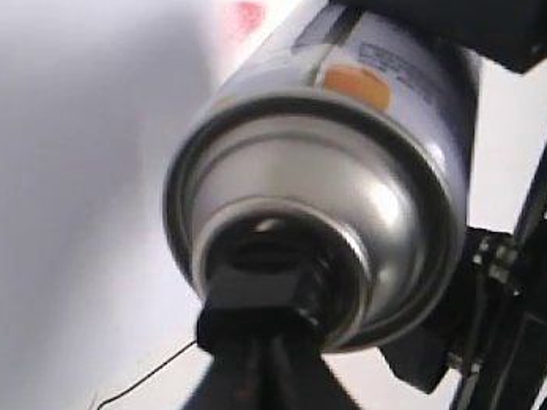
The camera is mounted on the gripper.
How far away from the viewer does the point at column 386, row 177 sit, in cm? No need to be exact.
around 14 cm

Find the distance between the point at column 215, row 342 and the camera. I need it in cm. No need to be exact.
around 12 cm

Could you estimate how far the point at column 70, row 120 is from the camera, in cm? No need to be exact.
around 22 cm

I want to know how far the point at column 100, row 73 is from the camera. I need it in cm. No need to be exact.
around 23 cm

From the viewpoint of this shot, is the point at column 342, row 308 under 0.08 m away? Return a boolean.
false

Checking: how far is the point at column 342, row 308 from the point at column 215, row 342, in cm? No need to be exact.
around 3 cm

